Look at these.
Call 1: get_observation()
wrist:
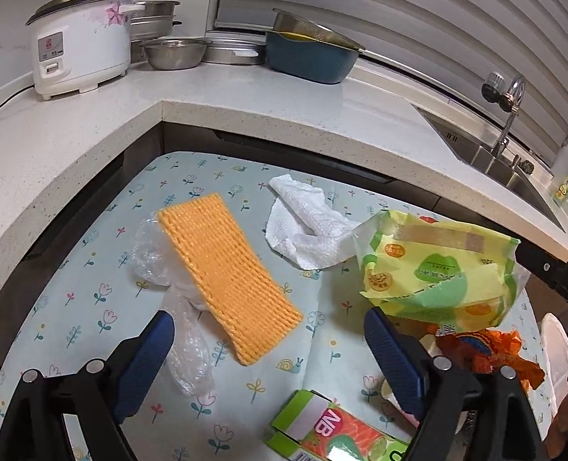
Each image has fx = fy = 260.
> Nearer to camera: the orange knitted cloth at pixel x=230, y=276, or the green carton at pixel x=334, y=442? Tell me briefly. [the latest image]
Should be the green carton.
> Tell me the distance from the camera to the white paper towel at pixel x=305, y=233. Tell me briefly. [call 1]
Estimated at 29.7 cm.
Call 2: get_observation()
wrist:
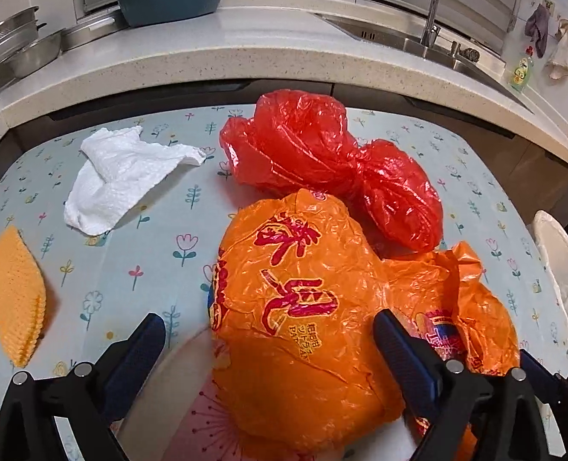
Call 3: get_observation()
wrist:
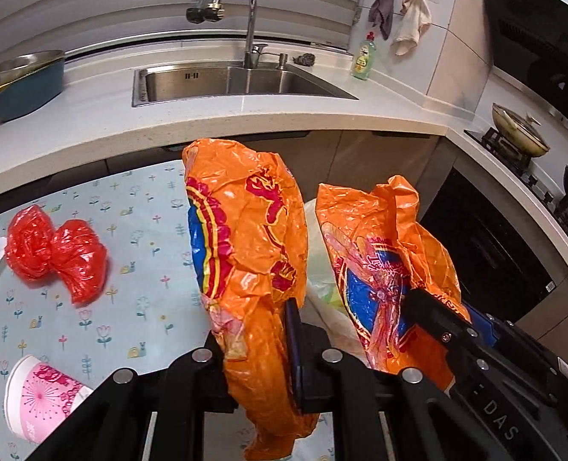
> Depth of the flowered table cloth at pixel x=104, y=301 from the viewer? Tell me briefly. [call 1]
About 19.1 cm from the camera.
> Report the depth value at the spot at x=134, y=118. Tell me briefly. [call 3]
The spot at x=134, y=118 sits about 37.0 cm away.
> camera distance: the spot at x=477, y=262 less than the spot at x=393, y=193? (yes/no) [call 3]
no
